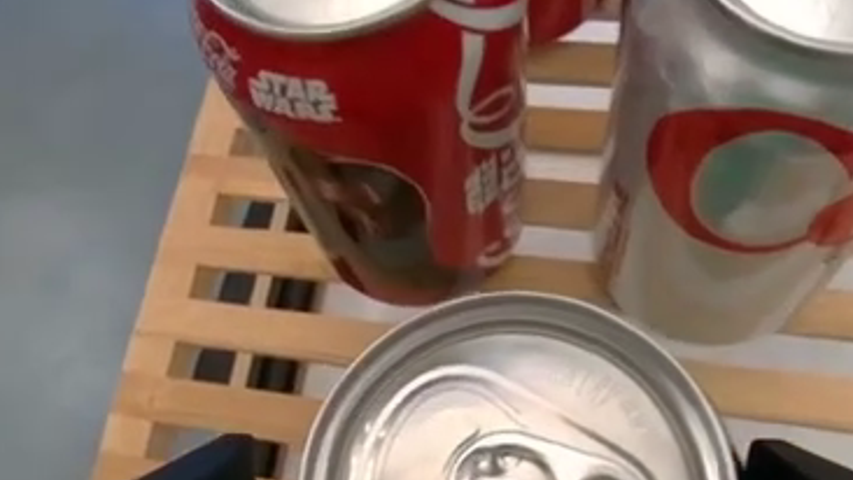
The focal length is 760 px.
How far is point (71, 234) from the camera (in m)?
1.475
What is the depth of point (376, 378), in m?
0.103
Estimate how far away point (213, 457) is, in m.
0.097
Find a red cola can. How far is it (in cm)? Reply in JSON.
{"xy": [355, 12], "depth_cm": 12.4}
